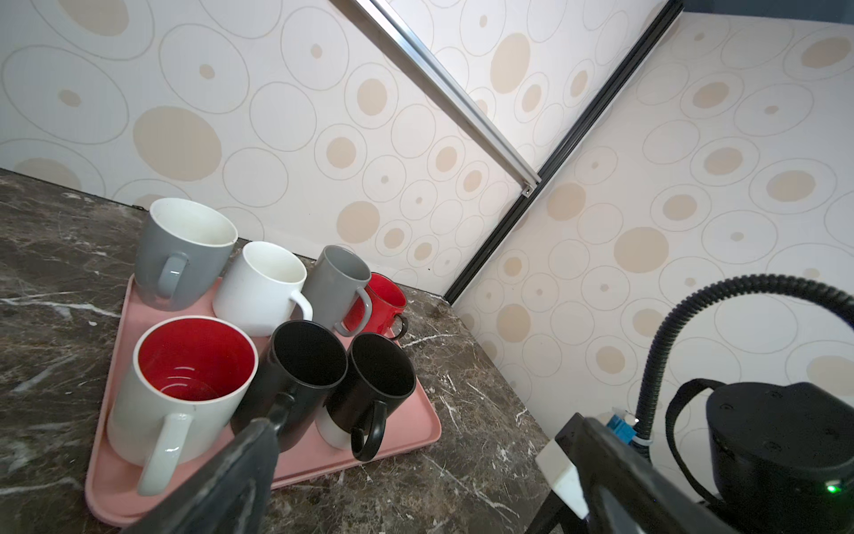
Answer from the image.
Suppose the grey mug at (191, 258) and the black mug at (369, 390) swapped spots. In the image, which side of the black mug at (369, 390) would the grey mug at (191, 258) then be on: left or right?
Answer:
Right
Counting items across the picture from one side, which side, left or right, should you count from for the grey mug at (191, 258) to be counted before the black mug at (369, 390)?
Answer:
Left
Suppose a cable pulls the handle at (161, 464) and the black mug at (369, 390) toward the lens at the same speed. Does the handle at (161, 464) arrive first?
Answer:
Yes
If the photo is revealed on screen with a downward wipe, which of the handle at (161, 464) or the white mug at (259, 293) shows up first?
Answer:
The white mug
